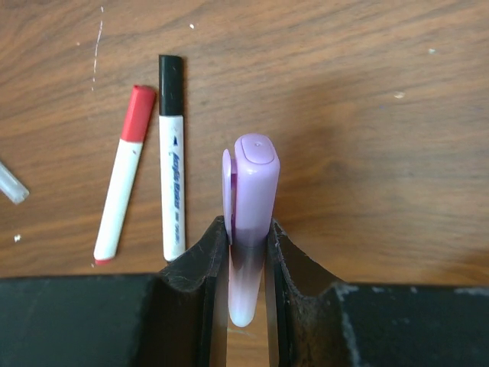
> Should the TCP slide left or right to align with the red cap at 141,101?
Left.
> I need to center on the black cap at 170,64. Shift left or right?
Left.
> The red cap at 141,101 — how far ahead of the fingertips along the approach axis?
About 57 mm.
